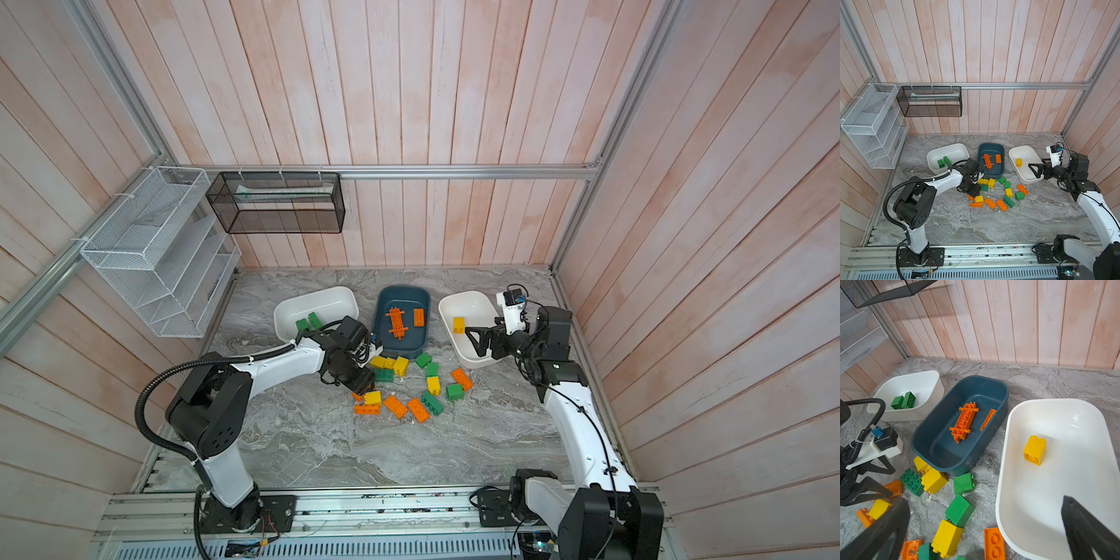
> How far does the camera sit from the lone yellow brick @ column 1035, row 449?
~11.7 inches
> How far does the camera sit from the point at column 871, row 458?
~11.6 inches
> How far does the camera sit from the point at column 909, row 372?
~28.5 inches
> How far does the camera sit from the point at column 967, row 440?
~15.7 inches
